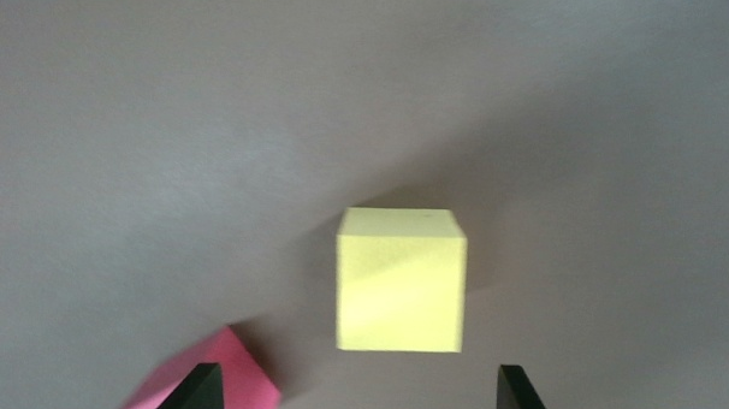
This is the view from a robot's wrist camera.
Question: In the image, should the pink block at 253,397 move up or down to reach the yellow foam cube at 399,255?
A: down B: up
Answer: B

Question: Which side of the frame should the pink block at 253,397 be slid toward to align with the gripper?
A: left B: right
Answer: B

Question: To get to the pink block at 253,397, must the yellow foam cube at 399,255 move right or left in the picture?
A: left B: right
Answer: A

